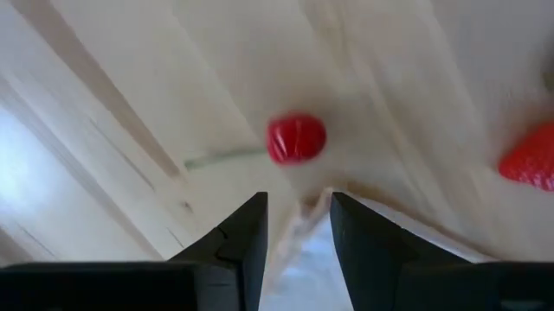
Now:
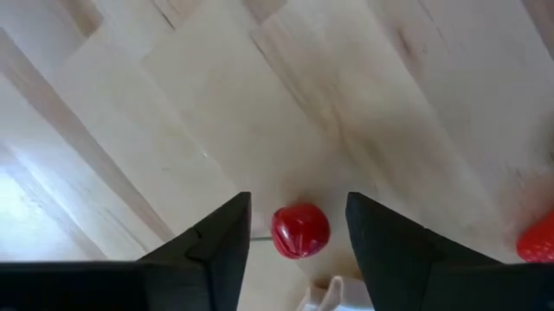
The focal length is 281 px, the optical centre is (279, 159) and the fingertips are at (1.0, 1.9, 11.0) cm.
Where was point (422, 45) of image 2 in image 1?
out of view
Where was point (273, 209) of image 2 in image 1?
[267, 118]
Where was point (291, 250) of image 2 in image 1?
[285, 155]
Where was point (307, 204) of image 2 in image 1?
[304, 114]
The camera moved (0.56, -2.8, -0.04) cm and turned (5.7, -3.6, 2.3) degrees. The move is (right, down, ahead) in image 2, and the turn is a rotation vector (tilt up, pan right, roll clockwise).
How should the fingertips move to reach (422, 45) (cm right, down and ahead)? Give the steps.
Same point in image 1: out of view, so can't triangulate
Depth ~ 11.3 cm
Right of the camera = (x - centre x) * depth / focal length = (422 - 279) * 11.3 / 281 = 5.8 cm
Down from the camera = (y - centre y) * depth / focal length = (45 - 159) * 11.3 / 281 = -4.6 cm
From the fingertips = (right, down, depth) - fingertips = (5.8, -4.6, 11.3) - (1.0, 1.9, 11.0) = (4.8, -6.5, 0.3) cm
Is that point where the fingertips would close? no
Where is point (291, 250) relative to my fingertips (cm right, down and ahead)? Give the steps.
Same point in image 1: (285, 155)
Lens distortion: small
With the camera's turn undone = (285, 155) rotated by (-5.7, 3.6, -2.3) degrees = (303, 182)
Parallax in y = 182 - 250 = -68 px
Pixels from centre = 182 - 159 = 23 px
Depth = (focal length * move down - pixels from centre * move ahead) / parallax = (281 * (-2.8) - 23 * (-0.04)) / (-68) = (-786.8 - (-0.92)) / (-68) = -785.88 / (-68) = 11.6 cm
Right of the camera = (x - centre x) * depth / focal length = (291 - 279) * 11.6 / 281 = 0.5 cm
Down from the camera = (y - centre y) * depth / focal length = (250 - 159) * 11.6 / 281 = 3.8 cm
From the fingertips = (right, down, depth) - fingertips = (0.5, 3.8, 11.6) - (1.0, 1.9, 11.0) = (-0.5, 1.9, 0.6) cm
Is that point where the fingertips would close? no
